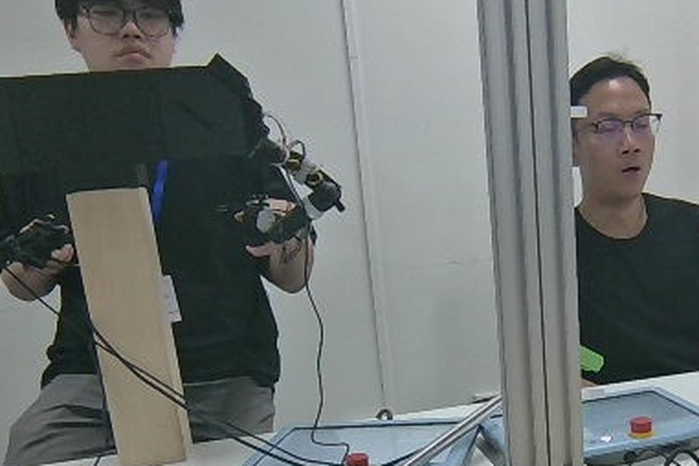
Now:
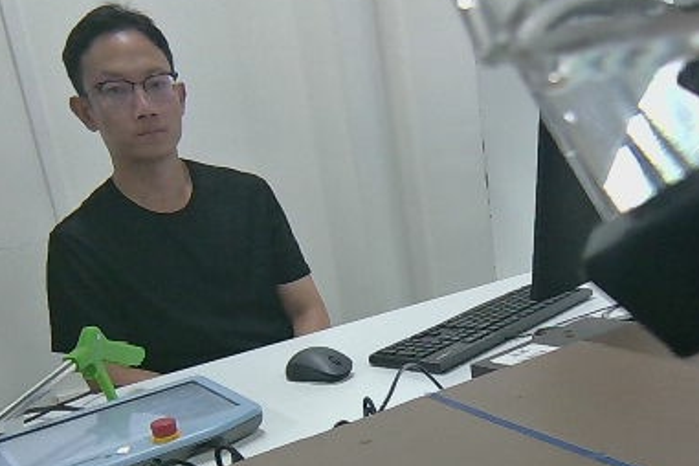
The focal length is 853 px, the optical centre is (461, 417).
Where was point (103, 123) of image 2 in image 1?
[588, 157]
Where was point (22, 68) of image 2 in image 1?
hidden
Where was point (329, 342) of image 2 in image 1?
out of view
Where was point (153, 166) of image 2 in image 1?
[619, 195]
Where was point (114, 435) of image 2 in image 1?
[591, 426]
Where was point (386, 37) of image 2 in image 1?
out of view
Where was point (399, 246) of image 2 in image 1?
out of view
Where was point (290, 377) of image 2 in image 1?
out of view
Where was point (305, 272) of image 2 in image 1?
out of view
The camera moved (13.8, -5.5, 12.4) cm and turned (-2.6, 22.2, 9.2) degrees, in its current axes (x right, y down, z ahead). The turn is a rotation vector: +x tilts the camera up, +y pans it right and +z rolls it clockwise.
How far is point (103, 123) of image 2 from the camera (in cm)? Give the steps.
In image 1: (588, 157)
Lens distortion: small
Without the rotation = (588, 157) rotated by (2.6, -22.2, -9.2) degrees = (204, 115)
Parallax in x = 204 - 103 = 101 px
Pixels from centre = 204 - 461 = -257 px
Depth = (focal length · move right - pixels from centre · move ahead) / parallax = (853 · 13.8 - (-257) · 12.4) / 101 = (11771.4 - (-3186.8)) / 101 = 14958.2 / 101 = 148.1 cm
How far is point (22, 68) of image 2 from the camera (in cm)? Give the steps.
In image 1: hidden, so can't triangulate
Depth by eye ≈ 221.2 cm
